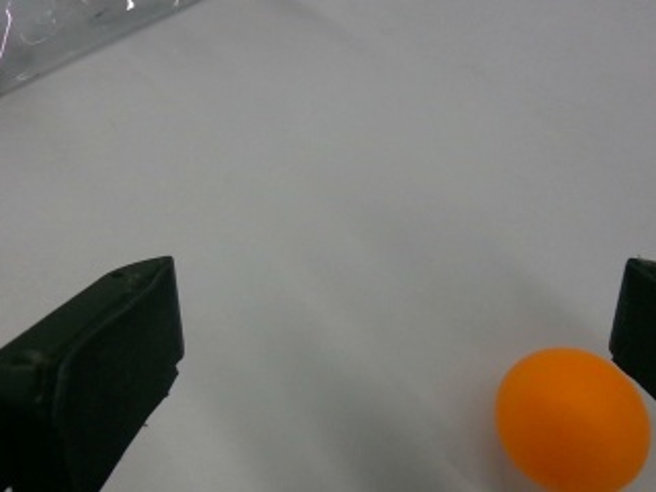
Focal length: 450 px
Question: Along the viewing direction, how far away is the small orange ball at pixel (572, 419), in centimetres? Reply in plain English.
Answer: The small orange ball at pixel (572, 419) sits 10.9 centimetres from the camera.

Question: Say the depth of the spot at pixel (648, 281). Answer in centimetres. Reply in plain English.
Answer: The estimated depth of the spot at pixel (648, 281) from the camera is 7.7 centimetres.

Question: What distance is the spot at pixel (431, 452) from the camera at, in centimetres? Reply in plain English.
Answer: Looking through the camera, the spot at pixel (431, 452) is about 14.1 centimetres away.

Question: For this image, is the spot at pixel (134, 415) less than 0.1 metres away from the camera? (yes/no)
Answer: yes

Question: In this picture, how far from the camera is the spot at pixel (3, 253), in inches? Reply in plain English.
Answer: The depth of the spot at pixel (3, 253) is 7.8 inches.

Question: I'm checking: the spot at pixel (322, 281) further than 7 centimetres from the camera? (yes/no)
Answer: yes

